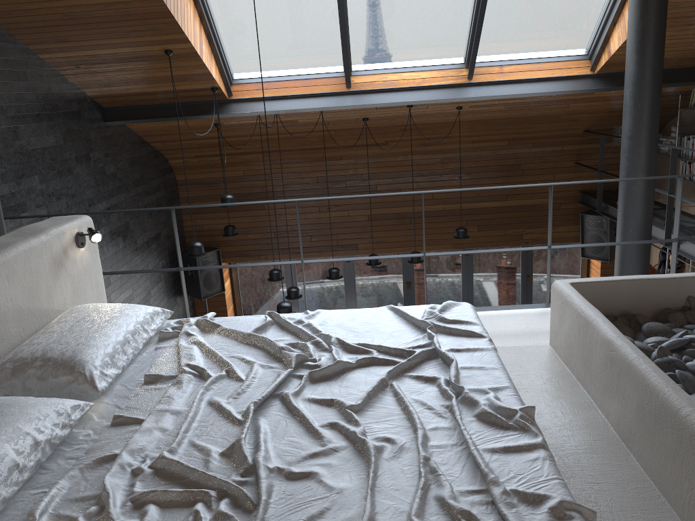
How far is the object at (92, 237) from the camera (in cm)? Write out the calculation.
Edges: (75, 241), (101, 233)
Real span ~ 13.9 cm
Span in the image = sqrt((101 - 75)**2 + (241 - 233)**2) = 27 px
Focal length ~ 600 px
Depth = focal length * real span / span in the image = 600 * 13.9 / 27 = 308.9 cm
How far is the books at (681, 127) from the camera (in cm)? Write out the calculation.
Edges: (671, 128), (694, 126)
Real span ~ 28.9 cm
Span in the image = sqrt((694 - 671)**2 + (128 - 126)**2) = 23 px
Depth = focal length * real span / span in the image = 600 * 28.9 / 23 = 753.9 cm
